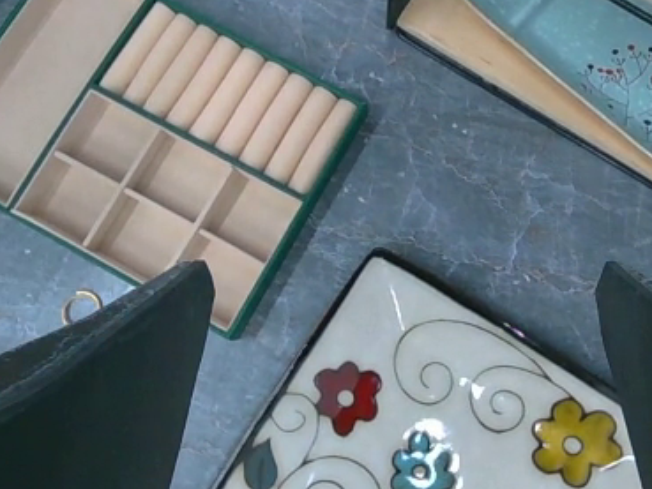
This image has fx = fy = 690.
* **more distant: the spot at column 45, row 53 or the spot at column 105, row 371:** the spot at column 45, row 53
* **3D distance between the spot at column 241, row 309 and the spot at column 105, row 371:** 296 mm
* **range delta the spot at column 647, row 7 minus the spot at column 610, row 290:** 120 mm
* **depth at the spot at column 241, row 309:** 400 mm
* **camera range to the spot at column 163, row 48:** 418 mm
